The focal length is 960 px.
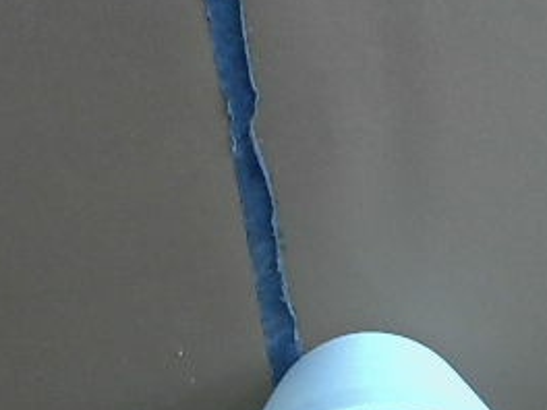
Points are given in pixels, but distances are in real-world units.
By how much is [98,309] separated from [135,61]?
0.069 m

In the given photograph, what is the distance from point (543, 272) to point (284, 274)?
7.0 centimetres

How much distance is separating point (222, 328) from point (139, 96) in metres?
0.067

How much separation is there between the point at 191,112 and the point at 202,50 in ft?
0.055

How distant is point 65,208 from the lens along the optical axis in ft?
0.857

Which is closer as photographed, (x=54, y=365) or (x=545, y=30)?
(x=545, y=30)

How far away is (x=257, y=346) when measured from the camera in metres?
0.266

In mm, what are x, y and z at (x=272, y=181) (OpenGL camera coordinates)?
(0, 6, -257)

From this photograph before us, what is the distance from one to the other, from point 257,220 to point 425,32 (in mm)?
67

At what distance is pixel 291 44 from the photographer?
25.0 cm

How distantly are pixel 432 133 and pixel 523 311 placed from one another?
0.055 meters

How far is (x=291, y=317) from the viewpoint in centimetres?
26.4

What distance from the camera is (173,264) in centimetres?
26.3

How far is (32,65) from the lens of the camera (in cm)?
25.5

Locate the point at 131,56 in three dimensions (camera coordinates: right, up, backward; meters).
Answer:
(-0.037, 0.039, -0.253)

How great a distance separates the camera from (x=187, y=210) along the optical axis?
0.852 ft

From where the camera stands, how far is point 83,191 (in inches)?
10.24

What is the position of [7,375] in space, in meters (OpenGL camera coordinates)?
(-0.073, -0.047, -0.271)

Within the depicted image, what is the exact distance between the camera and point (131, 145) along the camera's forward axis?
257 millimetres

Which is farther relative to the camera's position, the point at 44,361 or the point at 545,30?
the point at 44,361
